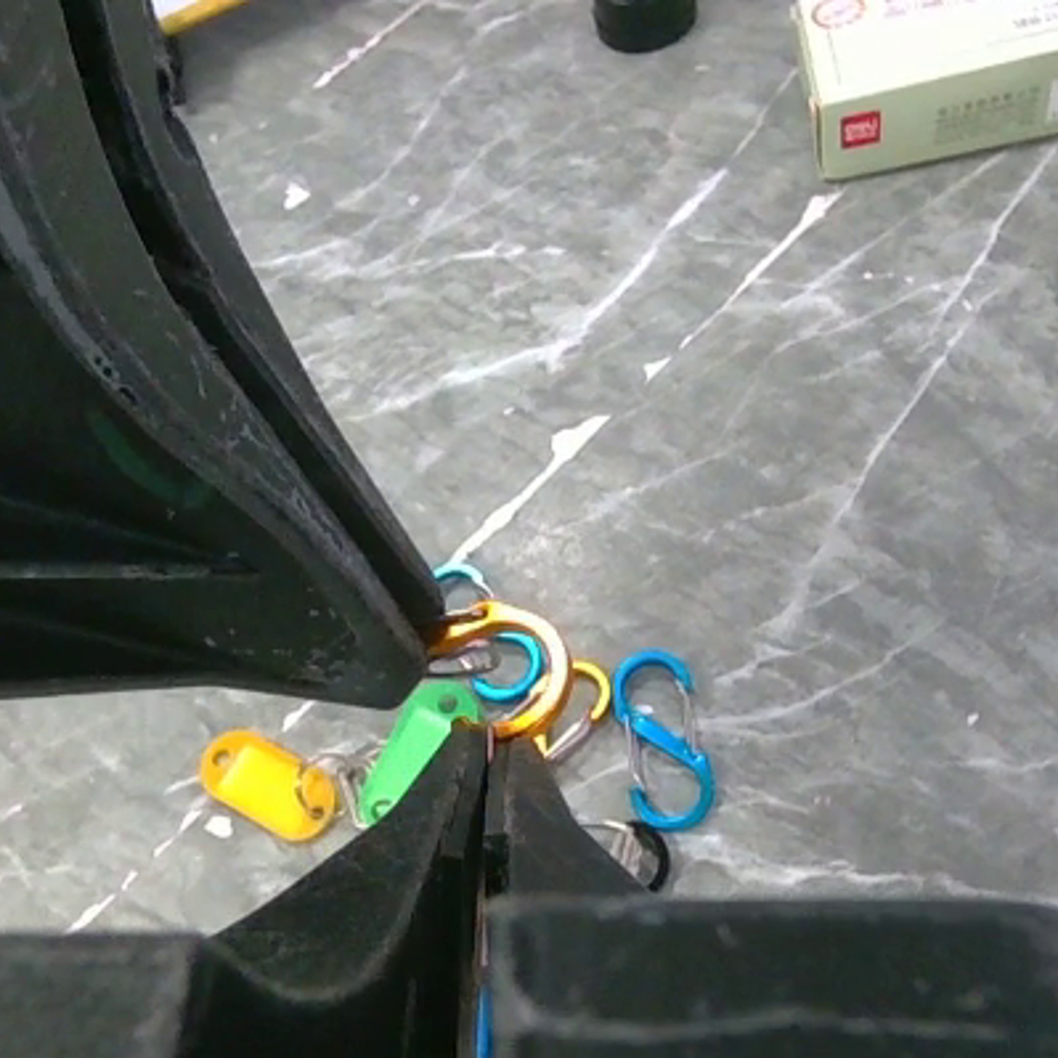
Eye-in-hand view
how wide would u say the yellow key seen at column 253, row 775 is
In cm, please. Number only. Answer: 2.2
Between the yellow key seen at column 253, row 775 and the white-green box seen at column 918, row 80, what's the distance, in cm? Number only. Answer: 29.9
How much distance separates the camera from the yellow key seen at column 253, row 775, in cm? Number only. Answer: 31.1
